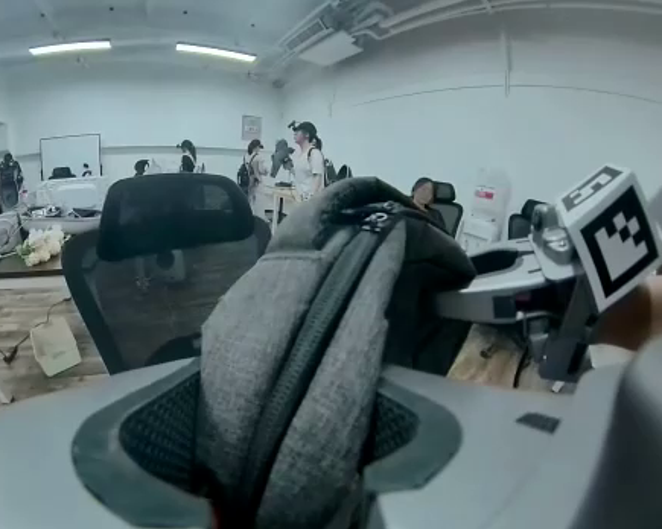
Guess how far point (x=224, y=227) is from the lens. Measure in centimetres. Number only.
51.5
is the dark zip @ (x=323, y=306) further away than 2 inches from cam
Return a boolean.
true
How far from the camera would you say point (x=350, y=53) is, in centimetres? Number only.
265.9
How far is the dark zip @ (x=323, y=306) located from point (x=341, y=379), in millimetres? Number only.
27
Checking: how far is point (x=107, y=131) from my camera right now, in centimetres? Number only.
259.7
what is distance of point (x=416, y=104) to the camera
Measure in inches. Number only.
95.5
